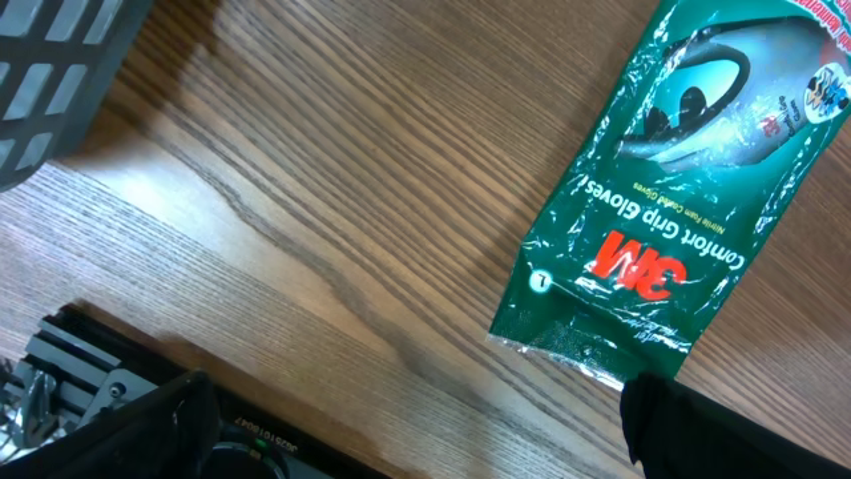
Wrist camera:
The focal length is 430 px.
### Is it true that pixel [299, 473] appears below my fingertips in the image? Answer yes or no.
Yes

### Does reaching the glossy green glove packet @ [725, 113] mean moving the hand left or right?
right

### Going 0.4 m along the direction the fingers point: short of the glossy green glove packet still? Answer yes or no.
No

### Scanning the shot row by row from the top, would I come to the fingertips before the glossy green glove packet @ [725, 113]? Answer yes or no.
No

